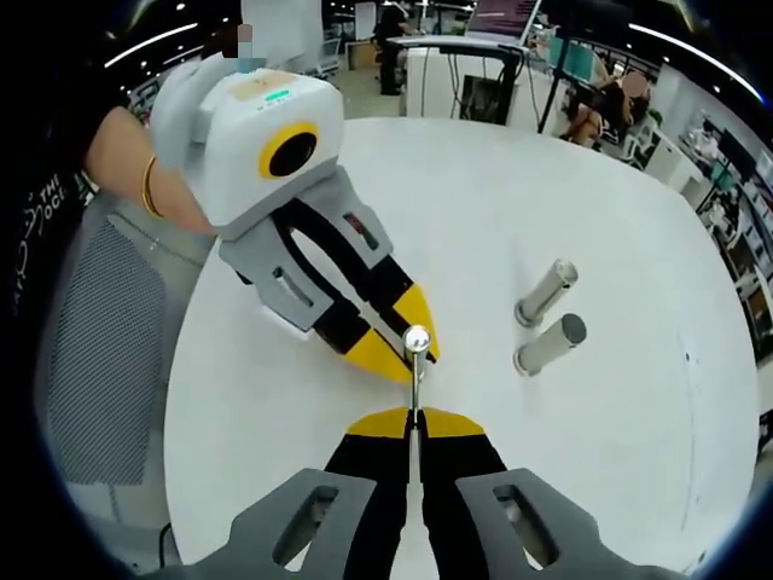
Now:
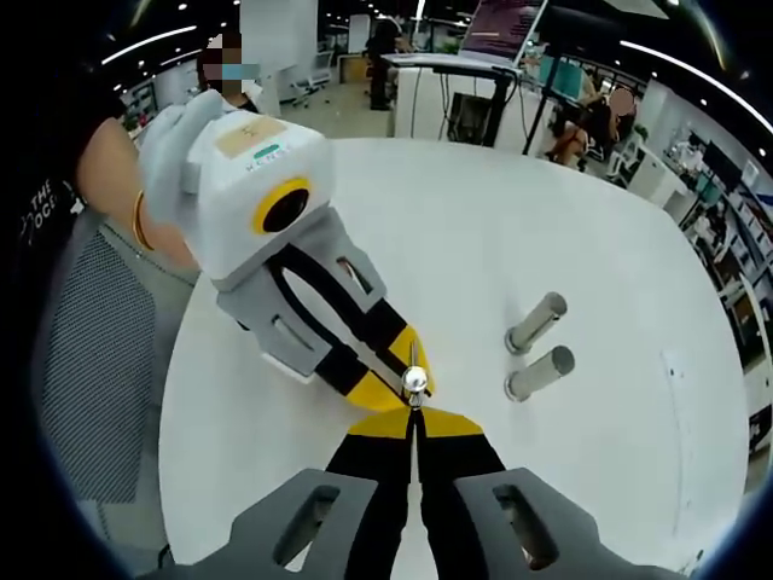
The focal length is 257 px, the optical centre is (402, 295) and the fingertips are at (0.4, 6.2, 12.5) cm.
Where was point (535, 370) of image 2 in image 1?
[546, 343]
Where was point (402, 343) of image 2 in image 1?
[407, 302]
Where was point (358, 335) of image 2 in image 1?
[361, 293]
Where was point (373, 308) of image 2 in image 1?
[379, 265]
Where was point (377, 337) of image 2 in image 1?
[381, 295]
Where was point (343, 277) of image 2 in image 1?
[349, 232]
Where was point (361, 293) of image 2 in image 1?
[367, 248]
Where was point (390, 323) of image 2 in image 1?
[396, 280]
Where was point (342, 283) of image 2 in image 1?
[347, 238]
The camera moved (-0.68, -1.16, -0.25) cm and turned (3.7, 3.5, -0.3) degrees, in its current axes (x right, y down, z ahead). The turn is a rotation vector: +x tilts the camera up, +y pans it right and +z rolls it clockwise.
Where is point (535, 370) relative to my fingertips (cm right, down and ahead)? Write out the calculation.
Same point in image 1: (546, 343)
Lens distortion: too large to triangulate
Depth ≈ 14.7 cm
Right of the camera ≈ 8.7 cm
Down from the camera ≈ 4.9 cm
Offset = (right, down, depth) − fingertips = (8.7, 4.9, 14.7) − (0.4, 6.2, 12.5) = (8.3, -1.3, 2.2) cm
Between the fingers? no
